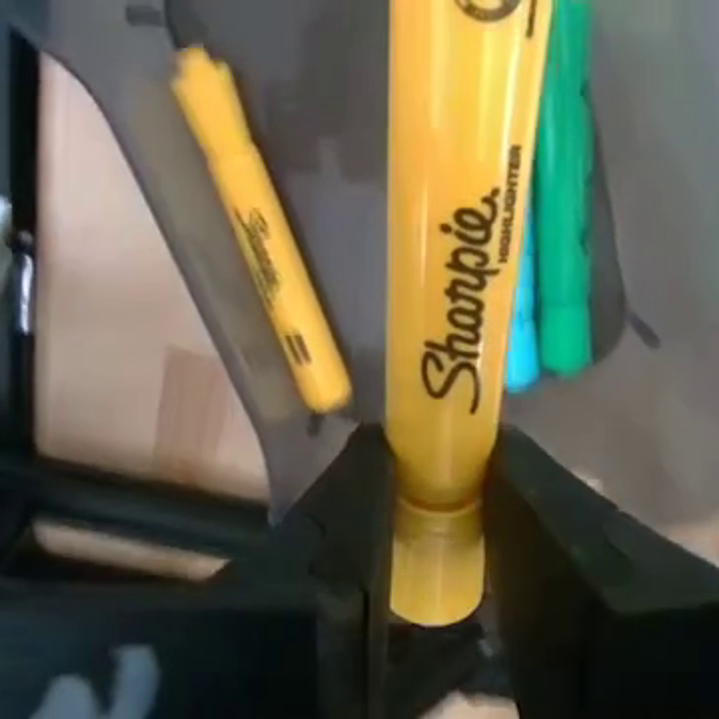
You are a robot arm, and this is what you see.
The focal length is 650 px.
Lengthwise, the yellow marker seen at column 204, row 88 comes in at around 5 inches.
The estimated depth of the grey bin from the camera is 10 inches.
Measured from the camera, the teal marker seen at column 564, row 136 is 7 inches away.
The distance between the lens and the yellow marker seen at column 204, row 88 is 7 inches.
